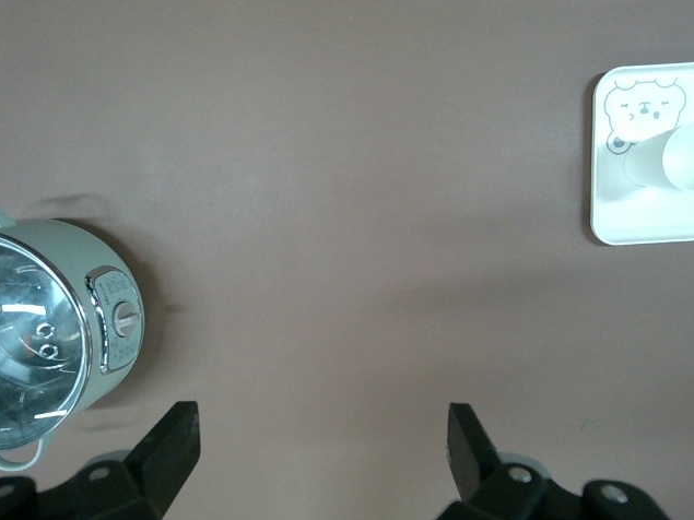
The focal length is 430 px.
i need the depth for point (x=537, y=462)
Answer:
59.8 centimetres
Could you estimate how far point (x=651, y=36) is from the camera?
Answer:
52.5 centimetres
How far is point (x=172, y=61) from where the picture was taken?
Answer:
53.1 centimetres
the camera and point (x=386, y=193) less than 35 centimetres apart?
Answer:
nope
